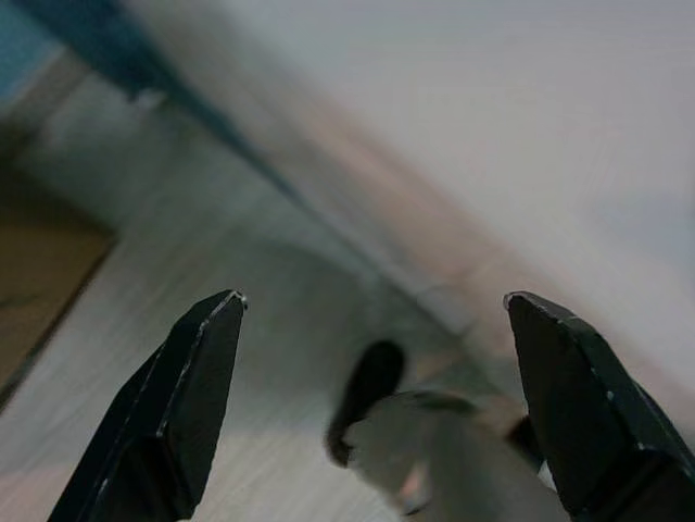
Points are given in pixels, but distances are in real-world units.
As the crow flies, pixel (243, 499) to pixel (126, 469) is 680 millimetres.
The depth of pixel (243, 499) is 650 millimetres.
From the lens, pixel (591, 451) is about 74 millimetres away.
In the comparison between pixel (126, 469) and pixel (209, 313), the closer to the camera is pixel (126, 469).
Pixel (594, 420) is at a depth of 74 millimetres.
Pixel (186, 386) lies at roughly 75 millimetres from the camera.
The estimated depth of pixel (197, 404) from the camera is 79 millimetres.
